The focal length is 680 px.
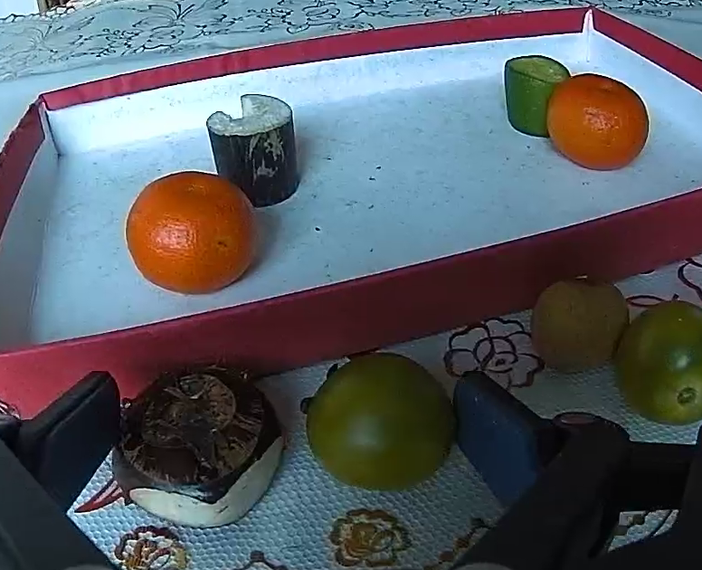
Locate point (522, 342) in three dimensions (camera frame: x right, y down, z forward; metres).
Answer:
(0.051, 0.018, 0.199)

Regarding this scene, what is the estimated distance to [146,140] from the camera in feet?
1.045

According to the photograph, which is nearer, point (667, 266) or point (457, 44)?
point (667, 266)

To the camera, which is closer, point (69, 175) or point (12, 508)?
point (12, 508)

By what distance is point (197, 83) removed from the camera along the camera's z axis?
31.6cm

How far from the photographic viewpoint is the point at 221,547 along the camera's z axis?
5.96 inches

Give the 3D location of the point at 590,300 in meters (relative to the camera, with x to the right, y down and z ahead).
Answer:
(0.066, 0.005, 0.178)

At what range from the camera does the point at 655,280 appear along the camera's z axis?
21.7 cm

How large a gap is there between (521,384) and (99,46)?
0.416m

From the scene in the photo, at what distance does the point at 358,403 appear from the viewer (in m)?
0.151

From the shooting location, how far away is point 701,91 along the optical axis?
0.947 feet

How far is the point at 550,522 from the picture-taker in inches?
2.96

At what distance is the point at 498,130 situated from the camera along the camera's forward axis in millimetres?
303

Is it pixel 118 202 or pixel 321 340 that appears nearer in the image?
pixel 321 340

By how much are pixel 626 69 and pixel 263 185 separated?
218mm

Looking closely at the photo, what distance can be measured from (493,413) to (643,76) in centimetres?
27.7

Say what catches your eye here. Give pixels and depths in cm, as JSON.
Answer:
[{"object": "brown cut fruit", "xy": [204, 447], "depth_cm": 15.0}, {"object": "green citrus", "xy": [378, 420], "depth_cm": 14.9}, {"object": "red tray", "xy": [385, 307], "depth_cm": 18.4}, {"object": "tan fruit", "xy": [577, 325], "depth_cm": 17.6}]

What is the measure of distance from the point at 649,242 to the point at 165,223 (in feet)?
0.505
